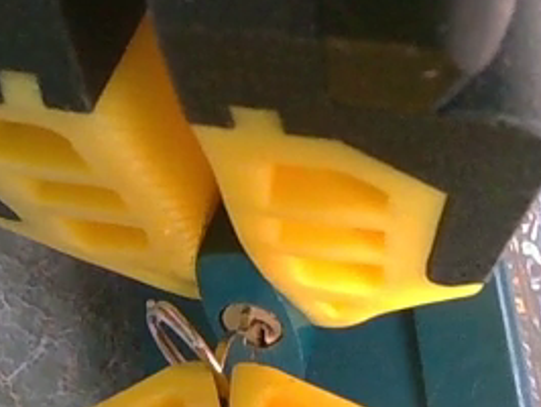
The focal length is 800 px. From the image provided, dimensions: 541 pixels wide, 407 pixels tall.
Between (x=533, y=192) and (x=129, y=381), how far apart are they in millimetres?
144

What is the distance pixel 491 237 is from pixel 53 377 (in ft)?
0.41

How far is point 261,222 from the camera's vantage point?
7.6 centimetres

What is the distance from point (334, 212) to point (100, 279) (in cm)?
12.3

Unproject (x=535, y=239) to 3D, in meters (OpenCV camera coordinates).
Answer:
(0.048, 0.006, 0.147)

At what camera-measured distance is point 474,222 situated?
0.07m

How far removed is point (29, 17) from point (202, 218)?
42 millimetres

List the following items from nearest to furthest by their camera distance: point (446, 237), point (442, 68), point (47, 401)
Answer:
point (442, 68)
point (446, 237)
point (47, 401)

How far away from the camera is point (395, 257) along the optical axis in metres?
0.08

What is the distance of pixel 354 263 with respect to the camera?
0.08 metres

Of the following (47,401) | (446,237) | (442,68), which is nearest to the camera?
(442,68)

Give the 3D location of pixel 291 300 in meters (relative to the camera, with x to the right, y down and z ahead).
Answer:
(0.002, 0.012, 0.100)

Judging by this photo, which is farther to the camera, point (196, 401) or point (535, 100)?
point (196, 401)

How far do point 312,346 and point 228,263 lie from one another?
0.089ft

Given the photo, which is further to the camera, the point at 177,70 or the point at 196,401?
the point at 196,401

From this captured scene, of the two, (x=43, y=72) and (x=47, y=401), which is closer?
(x=43, y=72)

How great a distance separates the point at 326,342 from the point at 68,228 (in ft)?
0.15

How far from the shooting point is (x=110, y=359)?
182mm

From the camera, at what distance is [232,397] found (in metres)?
0.08

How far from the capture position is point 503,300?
0.12 m

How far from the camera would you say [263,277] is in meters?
0.10

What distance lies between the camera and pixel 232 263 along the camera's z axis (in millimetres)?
96

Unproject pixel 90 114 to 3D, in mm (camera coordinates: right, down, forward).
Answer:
(-14, -7, 59)
